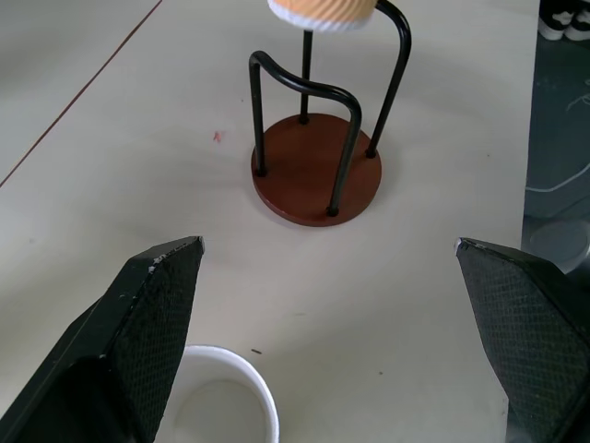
What's the camera depth reading for the point at (34, 164)? 28.7 cm.
Please report the distance between the lens and the point at (254, 58). 18.7 cm.
Please give distance of the point at (34, 164) from the point at (383, 205). 28.0 cm.
Camera-to-point at (365, 154) range? 29.6 cm.
is the point at (160, 137) further away than 60 cm from cam
(yes/no) No.
The point at (383, 205) — depth? 28.6 cm.
Let me know the depth of the point at (283, 75). 18.0 cm.
